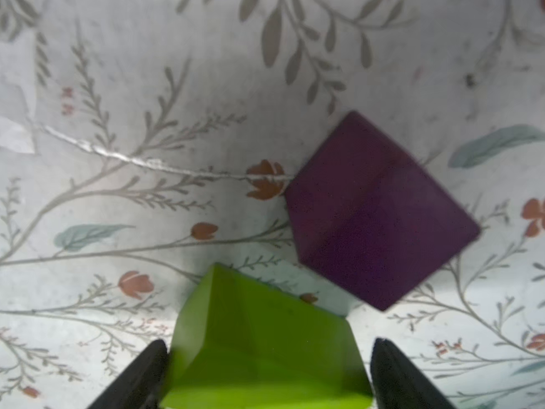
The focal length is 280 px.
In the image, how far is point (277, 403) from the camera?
8.3 cm

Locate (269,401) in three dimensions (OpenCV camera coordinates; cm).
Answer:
(-0.1, 5.3, 8.2)

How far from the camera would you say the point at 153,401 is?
68 mm

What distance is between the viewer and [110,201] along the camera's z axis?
0.08 meters

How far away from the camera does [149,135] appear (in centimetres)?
7.3

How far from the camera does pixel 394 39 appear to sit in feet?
0.22

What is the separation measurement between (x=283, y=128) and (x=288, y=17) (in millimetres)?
24

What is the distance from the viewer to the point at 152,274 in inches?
3.78

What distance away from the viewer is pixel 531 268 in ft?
0.36

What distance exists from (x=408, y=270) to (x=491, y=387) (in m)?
0.15

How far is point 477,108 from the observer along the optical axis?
0.250 feet

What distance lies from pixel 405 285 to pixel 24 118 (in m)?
0.10

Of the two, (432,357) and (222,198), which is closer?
(222,198)

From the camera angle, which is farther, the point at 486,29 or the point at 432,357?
the point at 432,357

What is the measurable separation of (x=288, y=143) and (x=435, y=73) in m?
0.04

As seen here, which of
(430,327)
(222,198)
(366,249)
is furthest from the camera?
(430,327)

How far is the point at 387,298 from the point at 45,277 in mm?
105

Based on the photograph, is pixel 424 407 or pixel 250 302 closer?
pixel 424 407

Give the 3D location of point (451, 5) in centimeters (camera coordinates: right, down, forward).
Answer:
(4.2, -4.3, 6.4)

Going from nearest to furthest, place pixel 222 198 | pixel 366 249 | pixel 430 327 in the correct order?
pixel 366 249
pixel 222 198
pixel 430 327

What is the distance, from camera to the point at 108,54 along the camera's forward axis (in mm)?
63

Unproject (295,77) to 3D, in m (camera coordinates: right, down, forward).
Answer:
(0.006, -0.030, 0.069)

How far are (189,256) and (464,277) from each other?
104mm
